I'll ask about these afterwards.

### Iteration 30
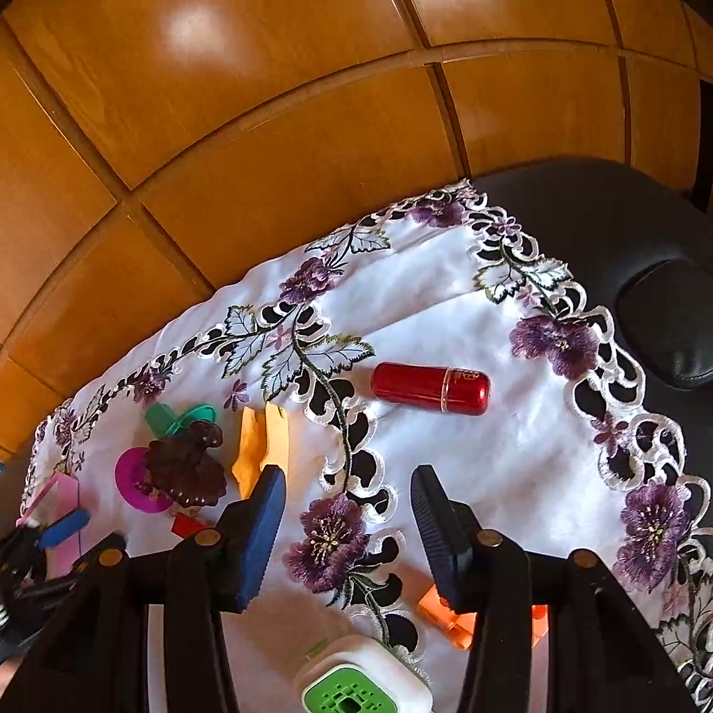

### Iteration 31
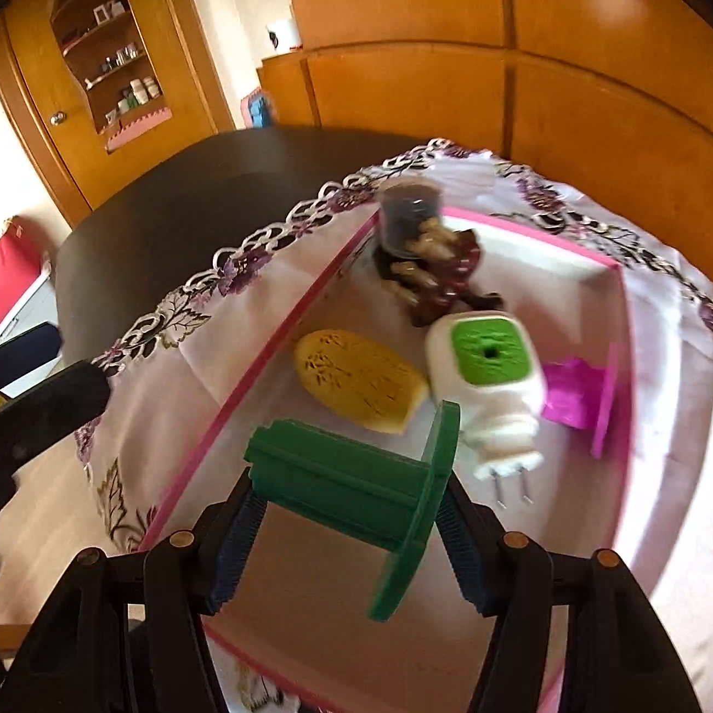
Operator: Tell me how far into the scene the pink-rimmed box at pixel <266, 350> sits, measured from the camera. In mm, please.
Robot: 179 millimeters
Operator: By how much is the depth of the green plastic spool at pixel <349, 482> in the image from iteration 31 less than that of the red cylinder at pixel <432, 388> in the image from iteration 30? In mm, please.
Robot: 94 millimeters
